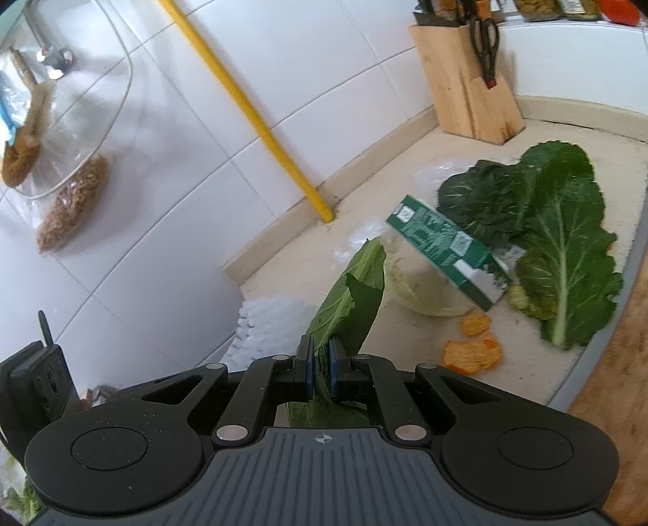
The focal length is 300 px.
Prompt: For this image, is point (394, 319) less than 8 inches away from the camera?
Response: no

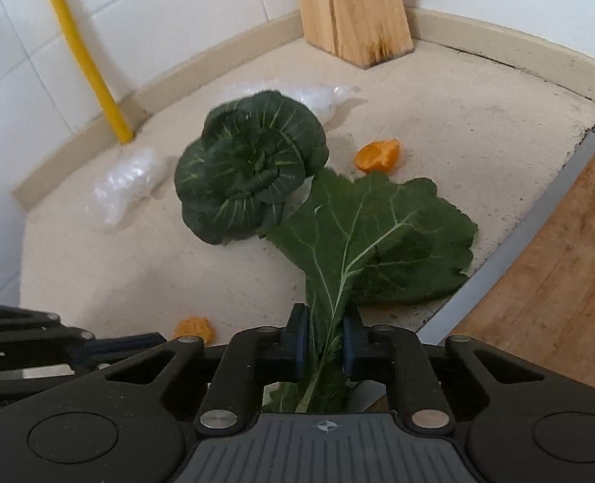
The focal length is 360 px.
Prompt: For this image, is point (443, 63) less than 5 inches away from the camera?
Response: no

